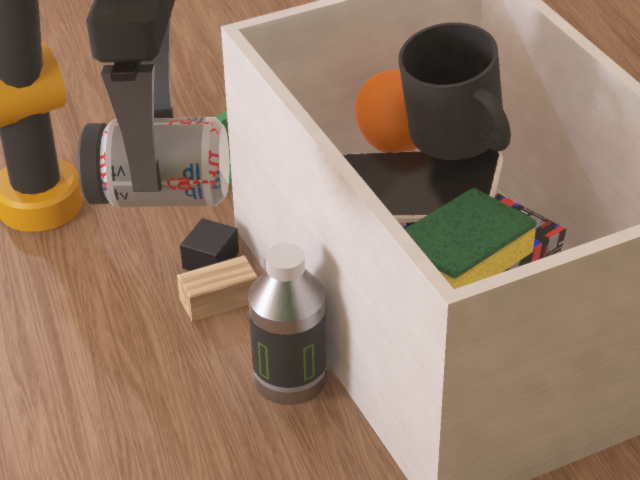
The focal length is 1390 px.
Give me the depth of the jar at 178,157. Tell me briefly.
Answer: The jar at 178,157 sits 0.925 meters from the camera.
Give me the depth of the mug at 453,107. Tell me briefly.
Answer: The mug at 453,107 sits 1.099 meters from the camera.
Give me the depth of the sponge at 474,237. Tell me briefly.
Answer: The sponge at 474,237 sits 1.057 meters from the camera.
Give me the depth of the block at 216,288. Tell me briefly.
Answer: The block at 216,288 sits 1.199 meters from the camera.
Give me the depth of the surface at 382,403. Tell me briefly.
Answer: The surface at 382,403 sits 1.077 meters from the camera.
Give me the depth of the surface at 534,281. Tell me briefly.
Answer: The surface at 534,281 sits 0.929 meters from the camera.
